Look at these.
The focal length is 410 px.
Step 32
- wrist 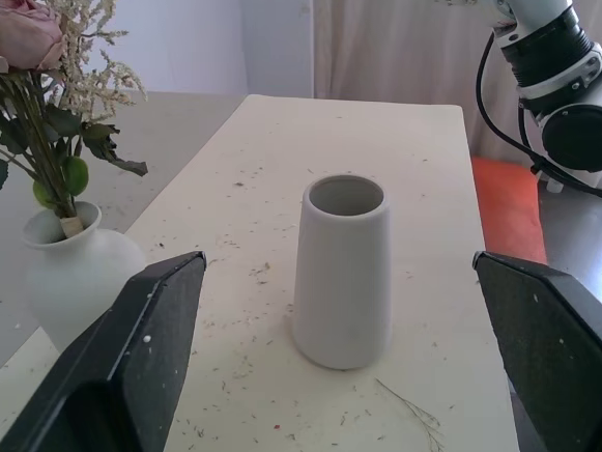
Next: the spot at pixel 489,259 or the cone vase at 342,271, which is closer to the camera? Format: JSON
{"result": "spot at pixel 489,259"}

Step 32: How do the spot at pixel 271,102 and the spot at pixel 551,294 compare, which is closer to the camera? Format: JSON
{"result": "spot at pixel 551,294"}

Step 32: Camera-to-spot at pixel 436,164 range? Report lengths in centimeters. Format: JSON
{"result_cm": 57.4}

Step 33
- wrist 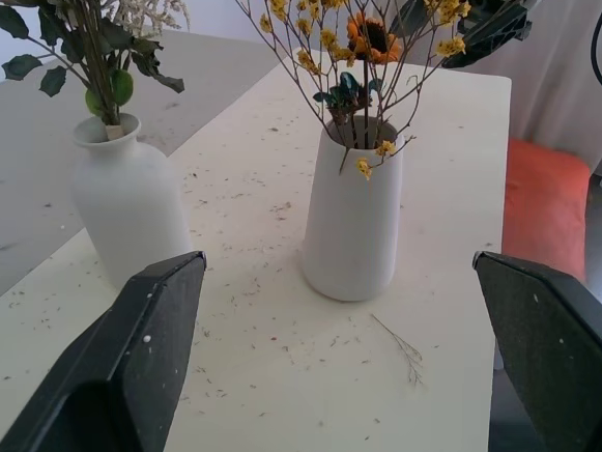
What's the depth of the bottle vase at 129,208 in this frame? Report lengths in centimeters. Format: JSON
{"result_cm": 28.6}

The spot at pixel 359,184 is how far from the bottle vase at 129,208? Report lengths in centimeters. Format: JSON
{"result_cm": 16.1}

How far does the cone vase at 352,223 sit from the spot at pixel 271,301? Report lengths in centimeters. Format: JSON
{"result_cm": 10.3}

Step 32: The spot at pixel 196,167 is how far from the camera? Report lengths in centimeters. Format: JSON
{"result_cm": 58.1}

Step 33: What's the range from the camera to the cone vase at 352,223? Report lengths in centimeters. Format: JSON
{"result_cm": 29.1}

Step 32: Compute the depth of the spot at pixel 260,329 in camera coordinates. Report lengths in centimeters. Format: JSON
{"result_cm": 34.7}

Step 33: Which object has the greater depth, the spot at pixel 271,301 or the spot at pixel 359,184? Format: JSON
{"result": "spot at pixel 271,301"}

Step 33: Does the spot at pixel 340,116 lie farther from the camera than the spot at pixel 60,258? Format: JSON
{"result": false}

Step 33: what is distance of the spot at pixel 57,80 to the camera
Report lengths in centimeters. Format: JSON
{"result_cm": 27.3}

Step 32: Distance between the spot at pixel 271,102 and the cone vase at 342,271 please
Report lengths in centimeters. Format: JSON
{"result_cm": 59.5}

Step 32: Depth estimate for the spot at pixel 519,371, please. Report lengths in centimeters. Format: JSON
{"result_cm": 8.3}

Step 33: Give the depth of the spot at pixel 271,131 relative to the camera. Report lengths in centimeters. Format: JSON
{"result_cm": 55.6}

